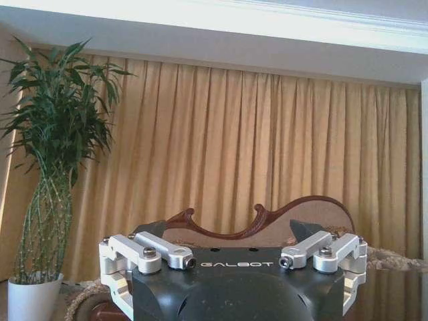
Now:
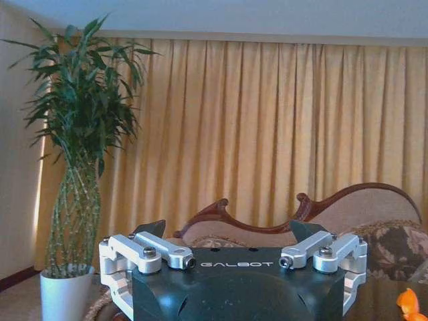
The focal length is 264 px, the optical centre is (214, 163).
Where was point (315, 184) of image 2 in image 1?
[271, 196]
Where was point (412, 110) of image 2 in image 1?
[351, 134]
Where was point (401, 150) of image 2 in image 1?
[342, 168]
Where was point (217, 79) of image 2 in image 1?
[187, 99]
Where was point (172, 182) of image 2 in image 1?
[142, 192]
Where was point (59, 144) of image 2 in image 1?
[34, 154]
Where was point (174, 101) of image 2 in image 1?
[146, 117]
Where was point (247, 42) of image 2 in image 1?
[215, 68]
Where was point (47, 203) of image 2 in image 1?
[11, 212]
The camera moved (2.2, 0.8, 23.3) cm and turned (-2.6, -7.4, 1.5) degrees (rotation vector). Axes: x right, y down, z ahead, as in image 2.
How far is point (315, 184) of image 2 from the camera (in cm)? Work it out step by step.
Match in image 1: (271, 196)
Lens distortion: small
With the camera's turn undone = (271, 196) rotated by (2.6, 7.4, -1.5) degrees = (308, 183)
Parallax in x = 308 − 315 = -7 px, too small to triangulate
Estimated depth ≈ 238.0 cm
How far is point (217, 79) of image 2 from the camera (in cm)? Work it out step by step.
Match in image 1: (187, 99)
Lens distortion: small
With the camera's turn undone = (187, 99) rotated by (2.6, 7.4, -1.5) degrees = (219, 87)
Parallax in y = 87 − 79 = 8 px, too small to triangulate
Estimated depth ≈ 248.9 cm
